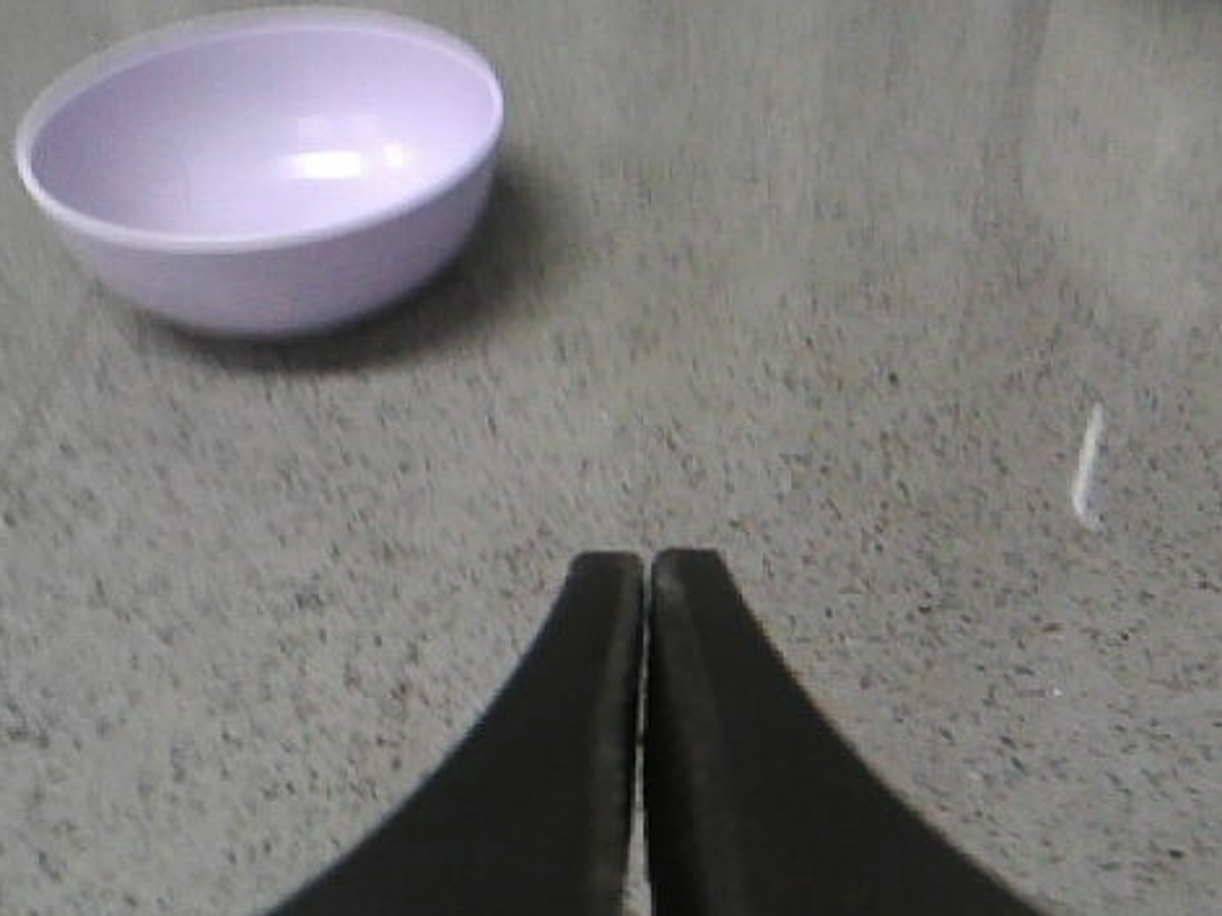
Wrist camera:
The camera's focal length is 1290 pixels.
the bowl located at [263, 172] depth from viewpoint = 41.3 cm
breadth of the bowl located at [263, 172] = 12.2 cm
